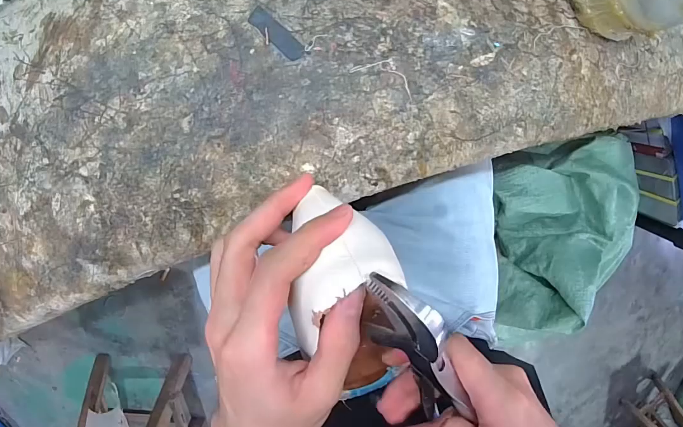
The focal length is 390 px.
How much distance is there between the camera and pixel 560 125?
26.0cm

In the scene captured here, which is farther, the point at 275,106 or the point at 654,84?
the point at 654,84

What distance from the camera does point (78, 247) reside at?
0.224 metres

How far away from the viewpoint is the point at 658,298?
50.61 inches

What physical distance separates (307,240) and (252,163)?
0.259 ft

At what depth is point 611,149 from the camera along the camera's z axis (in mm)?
683

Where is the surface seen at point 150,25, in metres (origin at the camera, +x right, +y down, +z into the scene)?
(-0.115, -0.119, 0.200)

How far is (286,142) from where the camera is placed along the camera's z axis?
0.232m

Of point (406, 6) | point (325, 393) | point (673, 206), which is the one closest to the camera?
point (325, 393)

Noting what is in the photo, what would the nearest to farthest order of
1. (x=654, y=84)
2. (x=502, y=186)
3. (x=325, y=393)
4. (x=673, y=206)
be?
(x=325, y=393), (x=654, y=84), (x=502, y=186), (x=673, y=206)

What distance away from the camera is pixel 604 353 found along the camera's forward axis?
1.299 meters

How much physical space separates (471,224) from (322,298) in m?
0.297

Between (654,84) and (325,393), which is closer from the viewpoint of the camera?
(325,393)

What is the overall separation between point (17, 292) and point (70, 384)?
1.130m

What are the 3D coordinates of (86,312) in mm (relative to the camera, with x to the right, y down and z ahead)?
(-737, 262, 929)

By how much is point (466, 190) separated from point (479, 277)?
0.104 m

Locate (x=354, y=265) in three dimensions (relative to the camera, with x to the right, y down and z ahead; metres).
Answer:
(0.006, 0.025, 0.184)

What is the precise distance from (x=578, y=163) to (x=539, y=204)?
0.404ft

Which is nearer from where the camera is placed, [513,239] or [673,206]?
[513,239]

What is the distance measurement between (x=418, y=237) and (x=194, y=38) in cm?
32.1

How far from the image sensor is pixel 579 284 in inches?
25.63

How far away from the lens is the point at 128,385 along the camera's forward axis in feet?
3.374

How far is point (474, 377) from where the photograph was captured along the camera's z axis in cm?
19.1
